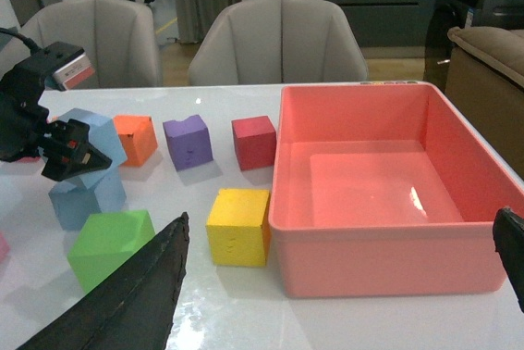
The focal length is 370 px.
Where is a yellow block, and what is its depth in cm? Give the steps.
Position in the image: (237, 226)
Edges: (238, 189), (238, 265)
Size in pixels = 265 - 189 = 76 px
True size ≈ 8.4 cm
Depth = focal length × true size / size in pixels = 370 × 8.4 / 76 = 40.9 cm
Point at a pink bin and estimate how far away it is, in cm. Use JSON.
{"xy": [389, 193], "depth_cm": 52.2}
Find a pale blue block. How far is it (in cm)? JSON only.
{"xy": [75, 203], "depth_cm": 43.9}
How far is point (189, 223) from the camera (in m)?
0.478
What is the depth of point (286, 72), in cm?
107.1
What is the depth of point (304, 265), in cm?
34.3
